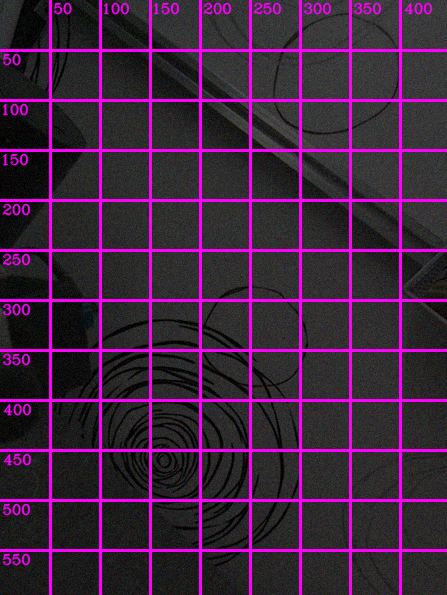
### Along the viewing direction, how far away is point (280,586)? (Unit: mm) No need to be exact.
581 millimetres

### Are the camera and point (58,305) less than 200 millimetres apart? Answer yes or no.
yes

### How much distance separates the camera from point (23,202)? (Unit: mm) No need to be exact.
216 millimetres

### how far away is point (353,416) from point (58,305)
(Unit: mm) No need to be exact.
501 millimetres

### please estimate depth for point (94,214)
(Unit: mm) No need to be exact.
671 millimetres

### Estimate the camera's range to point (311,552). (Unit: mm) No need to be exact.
577 millimetres

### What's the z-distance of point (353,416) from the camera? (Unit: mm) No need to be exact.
579 millimetres

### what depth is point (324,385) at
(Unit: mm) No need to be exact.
590 millimetres

